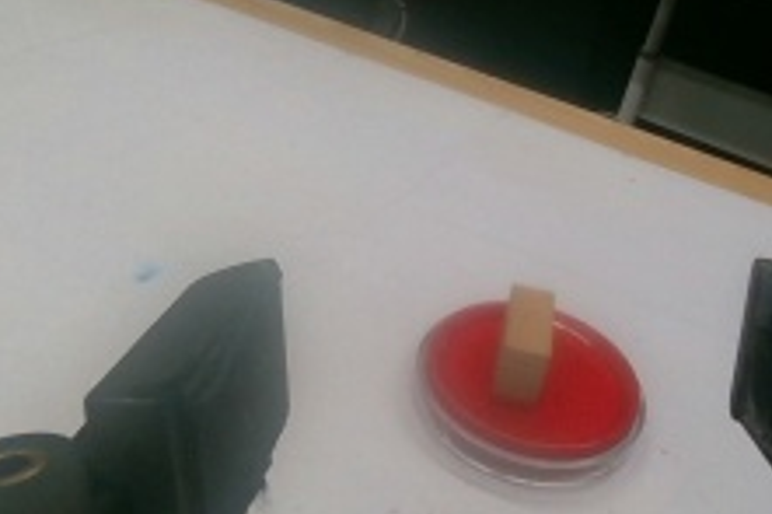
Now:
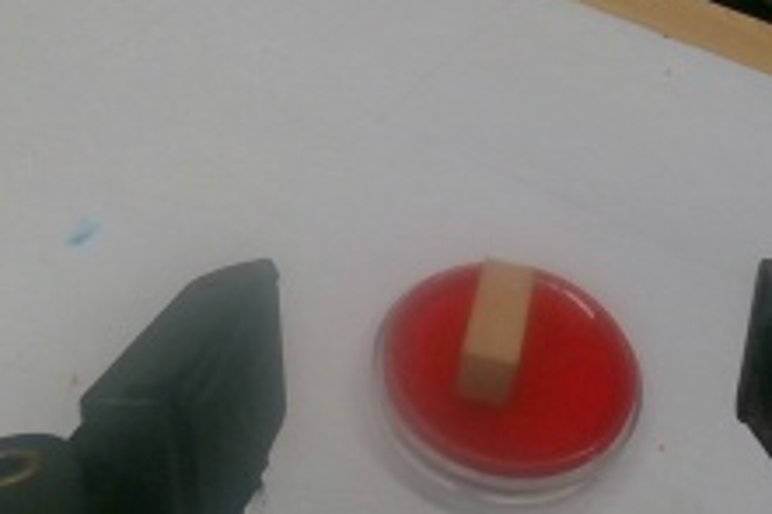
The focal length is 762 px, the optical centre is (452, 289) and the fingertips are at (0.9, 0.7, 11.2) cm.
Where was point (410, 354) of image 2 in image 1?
[450, 363]
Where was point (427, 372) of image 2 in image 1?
[468, 376]
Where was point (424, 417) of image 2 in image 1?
[468, 410]
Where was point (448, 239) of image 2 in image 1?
[466, 290]
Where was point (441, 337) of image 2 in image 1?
[477, 349]
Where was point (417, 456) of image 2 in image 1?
[460, 445]
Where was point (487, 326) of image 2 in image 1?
[523, 331]
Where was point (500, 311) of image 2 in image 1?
[531, 320]
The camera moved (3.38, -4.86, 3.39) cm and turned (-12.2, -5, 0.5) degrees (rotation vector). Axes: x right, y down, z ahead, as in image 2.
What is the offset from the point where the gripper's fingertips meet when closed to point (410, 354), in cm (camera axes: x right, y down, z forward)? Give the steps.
Match in image 1: (450, 363)
Lens distortion: small
Corrected for the turn = (450, 363) rotated by (12.2, 5, -0.5) degrees = (517, 200)
Shift in y = 200 - 354 = -154 px
Pixels from centre = 200 - 289 = -89 px
Depth = (focal length · move down - pixels from centre · move ahead) / shift = (762 · (-4.86) - (-89) · 3.39) / (-154) = (-3703.32 - (-301.71)) / (-154) = -3401.61 / (-154) = 22.1 cm
Right of the camera = (x - centre x) · depth / focal length = (410 - 452) · 22.1 / 762 = -1.2 cm
Down from the camera = (y - centre y) · depth / focal length = (354 - 289) · 22.1 / 762 = 1.9 cm
From the fingertips = (right, down, depth) - fingertips = (-1.2, 1.9, 22.1) - (0.9, 0.7, 11.2) = (-2.1, 1.2, 10.9) cm
Is that point where the fingertips would close? no
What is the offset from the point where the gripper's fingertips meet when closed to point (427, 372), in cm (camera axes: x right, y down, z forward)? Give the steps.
Match in image 1: (468, 376)
Lens distortion: small
Corrected for the turn = (468, 376) rotated by (12.2, 5, -0.5) degrees = (535, 213)
Shift in y = 213 - 372 = -159 px
Pixels from centre = 213 - 289 = -76 px
Depth = (focal length · move down - pixels from centre · move ahead) / shift = (762 · (-4.86) - (-76) · 3.39) / (-159) = (-3703.32 - (-257.64)) / (-159) = -3445.68 / (-159) = 21.7 cm
Right of the camera = (x - centre x) · depth / focal length = (427 - 452) · 21.7 / 762 = -0.7 cm
Down from the camera = (y - centre y) · depth / focal length = (372 - 289) · 21.7 / 762 = 2.4 cm
From the fingertips = (right, down, depth) - fingertips = (-0.7, 2.4, 21.7) - (0.9, 0.7, 11.2) = (-1.6, 1.7, 10.5) cm
Is that point where the fingertips would close? no
